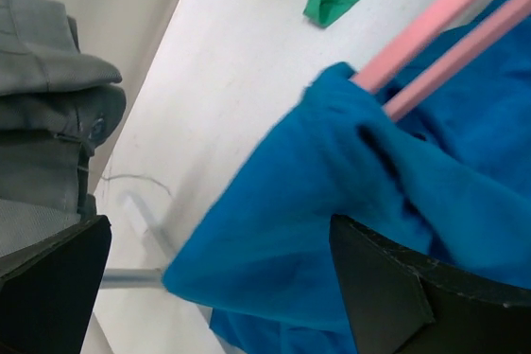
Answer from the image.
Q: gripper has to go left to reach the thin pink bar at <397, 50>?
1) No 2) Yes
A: 1)
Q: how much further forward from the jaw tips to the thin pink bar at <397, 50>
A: 15 millimeters
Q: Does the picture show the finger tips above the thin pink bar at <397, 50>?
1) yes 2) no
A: 2)
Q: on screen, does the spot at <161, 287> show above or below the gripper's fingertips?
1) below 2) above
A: 1)
